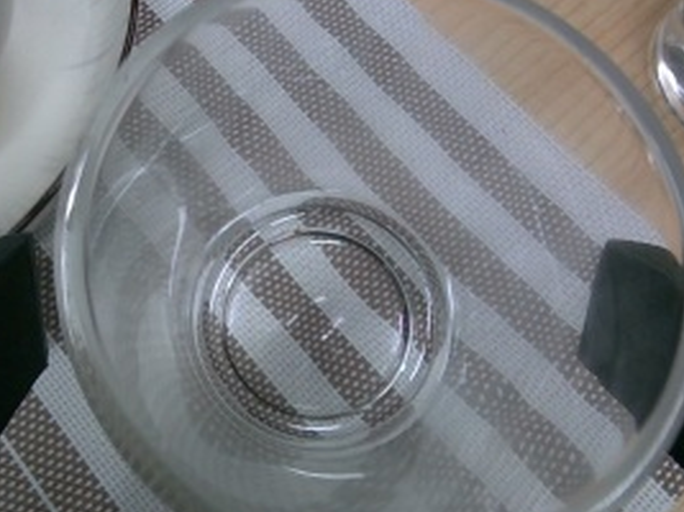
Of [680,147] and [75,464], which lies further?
[680,147]

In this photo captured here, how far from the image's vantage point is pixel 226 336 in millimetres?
141

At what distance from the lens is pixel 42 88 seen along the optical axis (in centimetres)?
14.1

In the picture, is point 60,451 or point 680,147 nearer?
point 60,451

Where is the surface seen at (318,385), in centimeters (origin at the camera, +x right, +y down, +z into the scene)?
(-0.6, 3.2, 14.1)

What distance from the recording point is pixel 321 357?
0.470 feet

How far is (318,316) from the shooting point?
0.478 feet

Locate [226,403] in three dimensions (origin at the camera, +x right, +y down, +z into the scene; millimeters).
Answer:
(-28, 35, 130)

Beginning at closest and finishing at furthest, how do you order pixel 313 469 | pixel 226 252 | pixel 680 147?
pixel 313 469, pixel 226 252, pixel 680 147

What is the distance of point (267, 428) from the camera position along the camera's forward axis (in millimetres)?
131

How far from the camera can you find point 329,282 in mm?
148

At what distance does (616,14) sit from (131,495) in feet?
0.645

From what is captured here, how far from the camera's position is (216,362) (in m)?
0.138

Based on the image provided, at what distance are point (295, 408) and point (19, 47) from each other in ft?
0.411

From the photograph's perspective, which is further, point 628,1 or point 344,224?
point 628,1

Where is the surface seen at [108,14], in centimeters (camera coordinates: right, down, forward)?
(-6.1, -6.4, 13.7)

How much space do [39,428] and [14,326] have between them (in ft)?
0.228

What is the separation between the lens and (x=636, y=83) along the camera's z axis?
0.582ft

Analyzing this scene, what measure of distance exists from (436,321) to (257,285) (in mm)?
46

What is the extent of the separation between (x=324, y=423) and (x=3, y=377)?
8.3 cm

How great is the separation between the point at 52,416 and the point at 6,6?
95 mm

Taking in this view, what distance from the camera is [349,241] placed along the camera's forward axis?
0.487 ft

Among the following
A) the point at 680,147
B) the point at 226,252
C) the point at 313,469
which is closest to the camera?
the point at 313,469
